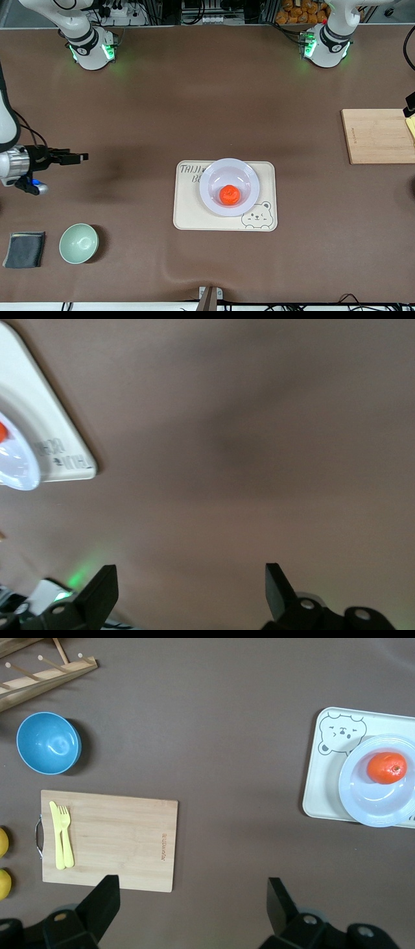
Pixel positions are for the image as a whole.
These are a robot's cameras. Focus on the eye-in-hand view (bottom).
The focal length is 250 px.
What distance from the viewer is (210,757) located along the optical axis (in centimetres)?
60.3

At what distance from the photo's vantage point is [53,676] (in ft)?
1.765

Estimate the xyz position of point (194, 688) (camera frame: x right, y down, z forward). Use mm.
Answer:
(-35, -249, 579)

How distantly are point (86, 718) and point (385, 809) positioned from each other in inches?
29.94

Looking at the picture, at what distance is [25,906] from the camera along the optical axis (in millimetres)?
653

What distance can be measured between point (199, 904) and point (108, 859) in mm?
263

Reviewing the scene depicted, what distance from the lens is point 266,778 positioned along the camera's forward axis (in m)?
0.613

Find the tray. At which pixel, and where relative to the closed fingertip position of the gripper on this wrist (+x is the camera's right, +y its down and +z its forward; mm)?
(324, 796), offset (293, -60, 452)

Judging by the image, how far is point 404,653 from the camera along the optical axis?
0.573 metres

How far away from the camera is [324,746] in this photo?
601 millimetres

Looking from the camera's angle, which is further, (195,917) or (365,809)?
(195,917)

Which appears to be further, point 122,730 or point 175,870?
point 175,870

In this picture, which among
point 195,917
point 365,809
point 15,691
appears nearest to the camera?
point 15,691

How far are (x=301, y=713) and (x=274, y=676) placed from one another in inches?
4.24

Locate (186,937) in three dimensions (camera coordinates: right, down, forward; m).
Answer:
(-0.064, 0.381, 0.672)

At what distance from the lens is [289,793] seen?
61.9 centimetres

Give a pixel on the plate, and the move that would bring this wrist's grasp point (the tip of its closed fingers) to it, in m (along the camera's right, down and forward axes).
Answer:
(363, 809), offset (0.392, -0.030, 0.454)

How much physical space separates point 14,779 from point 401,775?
902 mm

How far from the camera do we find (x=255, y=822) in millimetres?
628
